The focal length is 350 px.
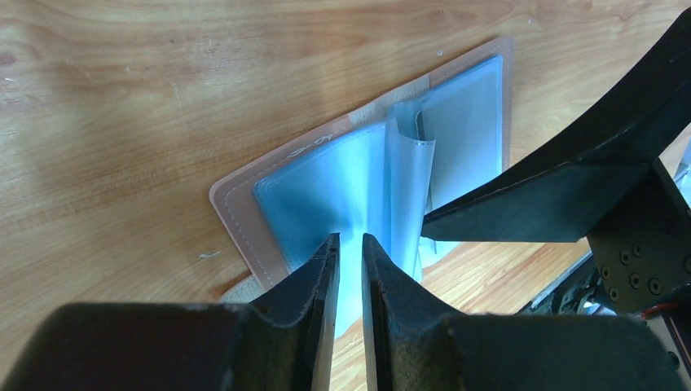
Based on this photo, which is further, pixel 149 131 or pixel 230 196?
pixel 230 196

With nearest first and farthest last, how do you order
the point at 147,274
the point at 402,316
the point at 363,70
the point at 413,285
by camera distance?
the point at 402,316
the point at 413,285
the point at 147,274
the point at 363,70

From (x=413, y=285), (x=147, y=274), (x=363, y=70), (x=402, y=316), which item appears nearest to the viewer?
(x=402, y=316)

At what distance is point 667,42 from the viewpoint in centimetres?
10.6

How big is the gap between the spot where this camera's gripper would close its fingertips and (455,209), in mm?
47

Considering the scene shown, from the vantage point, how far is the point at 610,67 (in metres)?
0.26

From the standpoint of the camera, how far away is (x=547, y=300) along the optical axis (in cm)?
37.9

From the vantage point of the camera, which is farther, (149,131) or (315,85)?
(315,85)

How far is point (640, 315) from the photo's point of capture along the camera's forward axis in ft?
0.45

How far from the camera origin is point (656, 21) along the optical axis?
0.926ft

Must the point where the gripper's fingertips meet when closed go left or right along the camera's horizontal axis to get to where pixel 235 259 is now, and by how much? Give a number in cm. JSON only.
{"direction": "left", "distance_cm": 4.2}

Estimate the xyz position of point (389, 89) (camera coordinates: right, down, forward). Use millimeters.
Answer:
(15, -45, 146)

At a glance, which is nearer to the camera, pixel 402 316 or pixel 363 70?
pixel 402 316

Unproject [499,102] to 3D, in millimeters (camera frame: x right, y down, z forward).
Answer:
(79, -52, 189)

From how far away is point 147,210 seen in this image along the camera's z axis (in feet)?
0.35

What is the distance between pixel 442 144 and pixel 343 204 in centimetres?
6.2

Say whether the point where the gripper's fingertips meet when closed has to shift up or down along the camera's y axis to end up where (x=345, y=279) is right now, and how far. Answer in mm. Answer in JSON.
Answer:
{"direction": "down", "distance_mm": 21}

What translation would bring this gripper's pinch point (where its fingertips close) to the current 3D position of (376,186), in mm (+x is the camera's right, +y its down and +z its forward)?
(12, -23, 6)

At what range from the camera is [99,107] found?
9.1 centimetres

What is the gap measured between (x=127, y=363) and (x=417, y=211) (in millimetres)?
133

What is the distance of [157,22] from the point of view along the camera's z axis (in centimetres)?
9.2

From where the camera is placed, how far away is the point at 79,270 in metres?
0.10

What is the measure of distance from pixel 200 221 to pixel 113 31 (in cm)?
5.9

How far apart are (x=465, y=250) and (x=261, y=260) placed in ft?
0.48

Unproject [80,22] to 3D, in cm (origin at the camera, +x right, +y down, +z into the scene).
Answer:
(-6.5, -4.2, 8.3)

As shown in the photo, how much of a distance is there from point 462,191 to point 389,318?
0.15 metres

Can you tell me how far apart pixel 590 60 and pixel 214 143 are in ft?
0.84
